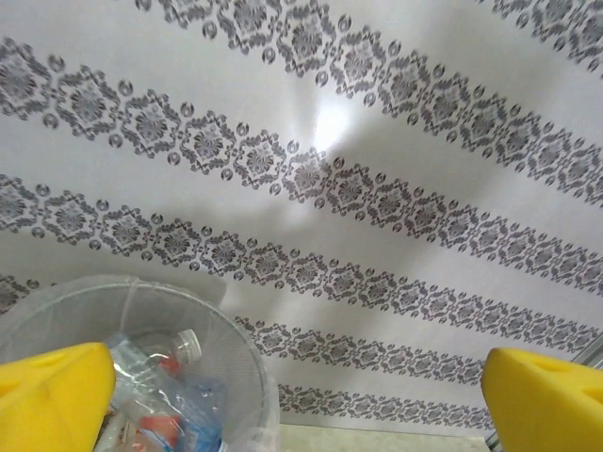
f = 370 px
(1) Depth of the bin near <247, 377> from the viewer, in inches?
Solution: Roughly 17.0 in
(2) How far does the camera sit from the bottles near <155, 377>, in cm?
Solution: Roughly 44.7 cm
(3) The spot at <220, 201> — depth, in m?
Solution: Roughly 0.437 m
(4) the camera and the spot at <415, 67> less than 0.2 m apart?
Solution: No
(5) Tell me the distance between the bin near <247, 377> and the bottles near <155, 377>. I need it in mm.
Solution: Roughly 114 mm
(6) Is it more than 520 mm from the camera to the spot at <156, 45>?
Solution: No
